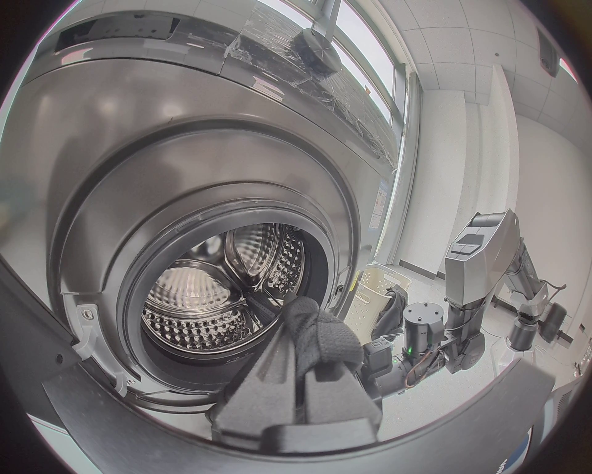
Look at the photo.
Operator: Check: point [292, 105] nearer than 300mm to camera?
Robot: Yep.
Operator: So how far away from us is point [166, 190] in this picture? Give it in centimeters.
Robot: About 9.4cm.
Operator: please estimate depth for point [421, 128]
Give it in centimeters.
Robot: About 159.7cm.
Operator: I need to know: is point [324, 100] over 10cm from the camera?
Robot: Yep.
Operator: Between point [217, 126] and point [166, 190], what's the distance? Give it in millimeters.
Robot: About 61mm.
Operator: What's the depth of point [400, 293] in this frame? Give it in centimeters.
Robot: About 57.8cm.
